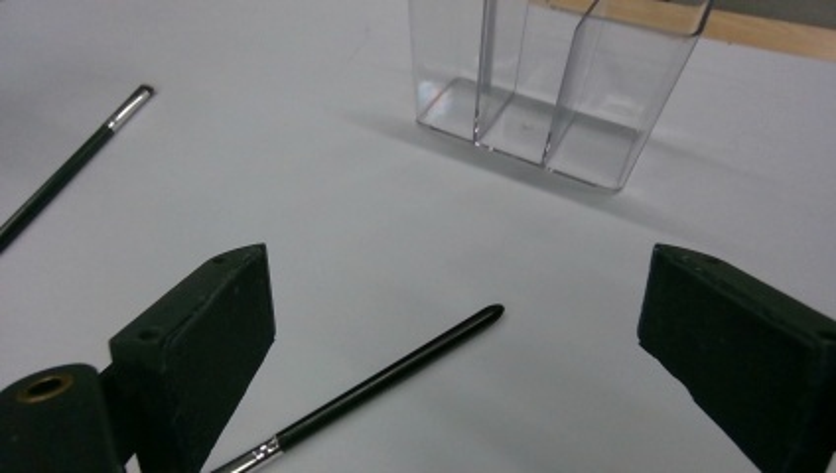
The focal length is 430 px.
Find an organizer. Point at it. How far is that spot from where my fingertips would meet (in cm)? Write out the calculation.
Where the fingertips would meet: at (450, 261), depth ≈ 11.2 cm
Organizer: at (547, 73), depth ≈ 19.4 cm
Ahead = object depth - fingertip depth = 19.4 - 11.2 = 8.2 cm
Right of the fingertips ≈ 5.0 cm
Down from the fingertips ≈ -8.0 cm
Total distance = √(ahead² + right² + down²) = √(8.2² + 5.0² + (-8.0)²) = 12.5 cm
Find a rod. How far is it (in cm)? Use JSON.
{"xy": [60, 180], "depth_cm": 24.6}
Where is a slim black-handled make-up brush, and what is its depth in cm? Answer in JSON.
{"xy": [418, 359], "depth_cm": 17.2}
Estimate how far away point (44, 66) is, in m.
0.33
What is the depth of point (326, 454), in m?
0.15
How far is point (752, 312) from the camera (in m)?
0.07
